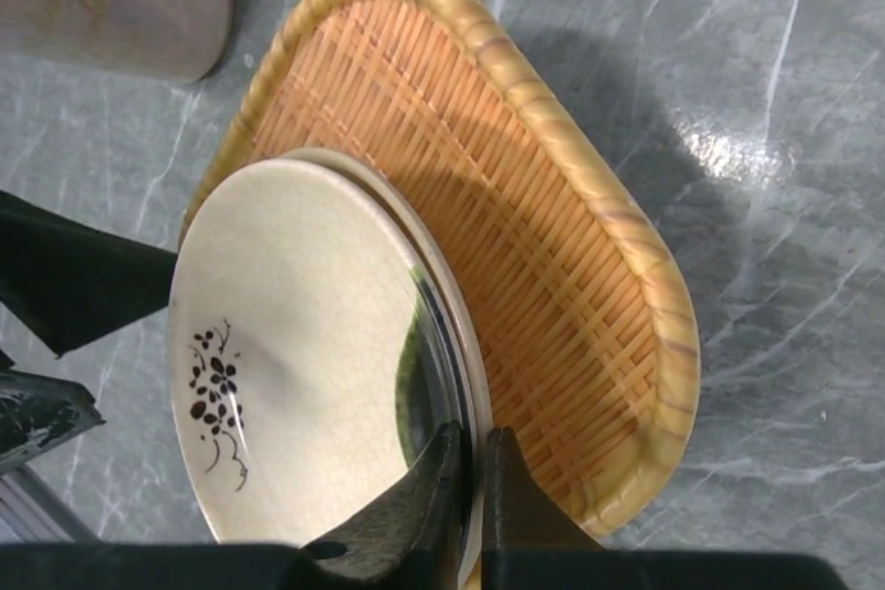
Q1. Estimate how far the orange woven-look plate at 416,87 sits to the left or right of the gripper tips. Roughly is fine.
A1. About 2cm to the left, I think.

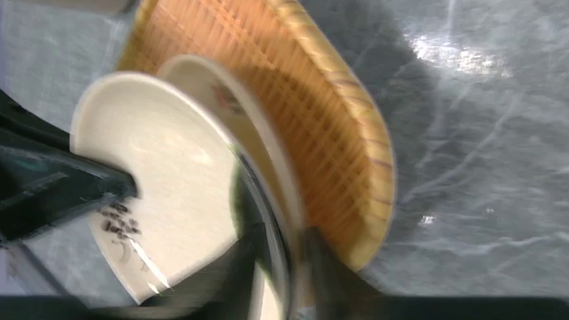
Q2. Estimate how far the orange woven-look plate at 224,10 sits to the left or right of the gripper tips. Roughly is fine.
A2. About 3cm to the left, I think.

